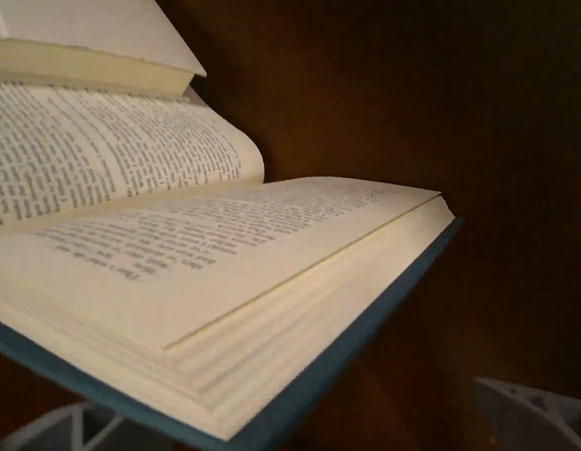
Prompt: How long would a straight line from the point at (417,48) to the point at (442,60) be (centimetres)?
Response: Estimated: 1.9 centimetres.

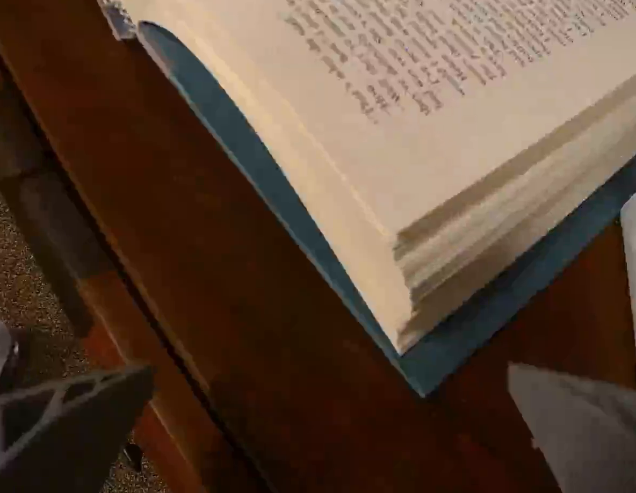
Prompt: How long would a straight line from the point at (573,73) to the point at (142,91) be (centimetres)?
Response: Estimated: 14.7 centimetres.

